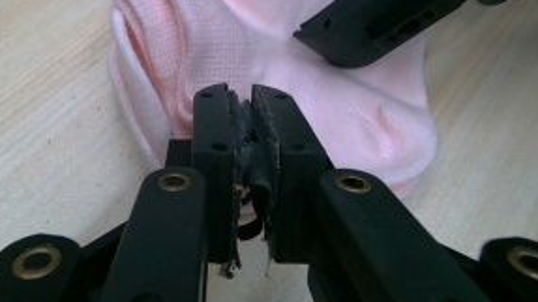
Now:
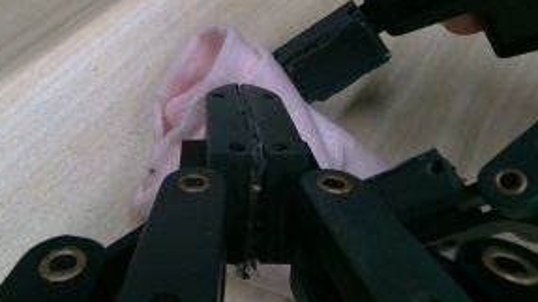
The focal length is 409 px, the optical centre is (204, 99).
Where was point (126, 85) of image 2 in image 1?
out of view
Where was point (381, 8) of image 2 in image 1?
moved
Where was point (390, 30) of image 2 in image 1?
moved
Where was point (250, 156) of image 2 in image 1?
on the gripper
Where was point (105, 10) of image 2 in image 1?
out of view
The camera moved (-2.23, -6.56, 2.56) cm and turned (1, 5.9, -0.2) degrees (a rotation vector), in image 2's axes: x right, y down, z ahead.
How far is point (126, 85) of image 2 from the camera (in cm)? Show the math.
In image 1: out of view, so can't triangulate
Depth by eye ≈ 14.2 cm
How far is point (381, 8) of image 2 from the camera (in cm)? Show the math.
In image 1: it moved, so can't triangulate
Depth by eye ≈ 12.3 cm
